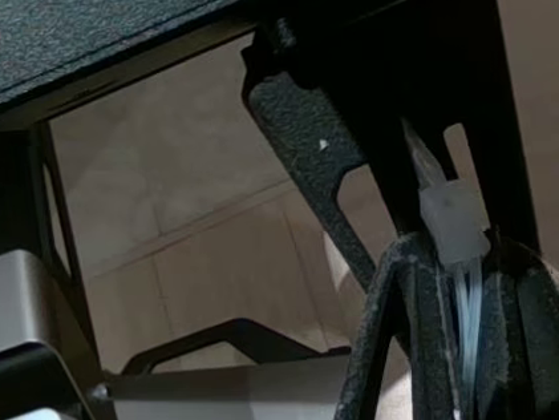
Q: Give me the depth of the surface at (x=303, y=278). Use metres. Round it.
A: Close to 1.17 metres.
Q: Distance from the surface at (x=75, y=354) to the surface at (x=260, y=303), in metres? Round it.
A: Looks like 0.72 metres.
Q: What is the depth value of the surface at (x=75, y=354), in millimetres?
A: The surface at (x=75, y=354) sits about 462 millimetres away.
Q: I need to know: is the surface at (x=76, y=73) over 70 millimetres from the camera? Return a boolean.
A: true
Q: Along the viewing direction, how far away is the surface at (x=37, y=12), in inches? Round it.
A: The depth is 5 inches.
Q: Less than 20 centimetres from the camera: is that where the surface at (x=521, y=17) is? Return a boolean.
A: false
